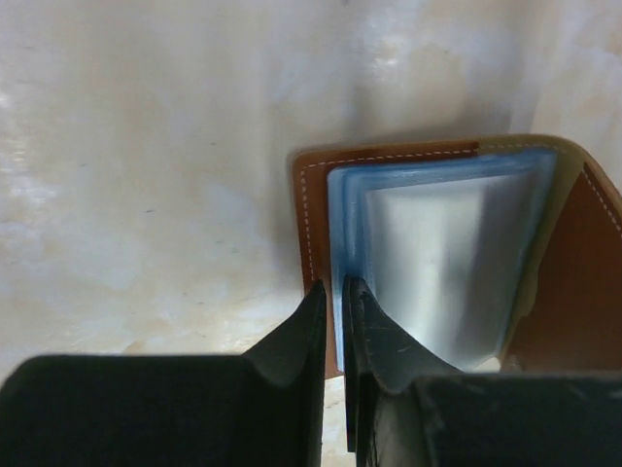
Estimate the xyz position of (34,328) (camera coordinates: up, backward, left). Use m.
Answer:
(-0.030, -0.139, 0.088)

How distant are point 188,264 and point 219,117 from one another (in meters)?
0.049

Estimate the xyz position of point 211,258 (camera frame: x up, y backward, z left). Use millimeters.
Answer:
(-8, -139, 32)

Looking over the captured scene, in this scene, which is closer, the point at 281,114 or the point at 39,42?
the point at 39,42

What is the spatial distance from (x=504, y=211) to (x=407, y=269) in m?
0.039

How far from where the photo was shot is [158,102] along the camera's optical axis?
11.0 centimetres

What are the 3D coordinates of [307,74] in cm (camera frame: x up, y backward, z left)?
(4.3, -11.4, 0.1)

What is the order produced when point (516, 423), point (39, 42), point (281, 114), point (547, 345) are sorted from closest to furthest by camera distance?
1. point (516, 423)
2. point (39, 42)
3. point (281, 114)
4. point (547, 345)

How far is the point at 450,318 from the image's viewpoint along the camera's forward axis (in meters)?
0.161

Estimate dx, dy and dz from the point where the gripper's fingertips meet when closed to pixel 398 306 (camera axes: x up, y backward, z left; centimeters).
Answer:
(-0.8, -0.5, -2.2)

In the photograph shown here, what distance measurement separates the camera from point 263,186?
0.129 m

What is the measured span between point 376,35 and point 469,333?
0.119 meters

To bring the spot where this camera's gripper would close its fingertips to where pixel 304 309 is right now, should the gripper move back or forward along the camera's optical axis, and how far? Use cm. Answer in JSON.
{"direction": "back", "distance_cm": 3.5}

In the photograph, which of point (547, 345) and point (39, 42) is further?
point (547, 345)

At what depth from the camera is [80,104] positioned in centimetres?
10.7

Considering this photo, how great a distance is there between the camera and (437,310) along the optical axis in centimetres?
15.8

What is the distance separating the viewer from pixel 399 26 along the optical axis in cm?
11.3

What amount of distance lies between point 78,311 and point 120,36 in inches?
3.38

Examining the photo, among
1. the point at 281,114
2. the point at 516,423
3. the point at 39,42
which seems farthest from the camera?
the point at 281,114

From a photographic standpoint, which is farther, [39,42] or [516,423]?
[39,42]

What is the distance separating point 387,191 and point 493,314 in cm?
7.6

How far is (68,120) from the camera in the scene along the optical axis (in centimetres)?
10.8

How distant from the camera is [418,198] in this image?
13.3cm

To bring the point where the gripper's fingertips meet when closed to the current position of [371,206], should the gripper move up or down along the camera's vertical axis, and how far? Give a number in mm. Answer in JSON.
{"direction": "up", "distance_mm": 28}

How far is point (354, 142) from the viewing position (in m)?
0.128

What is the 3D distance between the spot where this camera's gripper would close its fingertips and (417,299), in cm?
3.0

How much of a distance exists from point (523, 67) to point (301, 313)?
10.2 cm
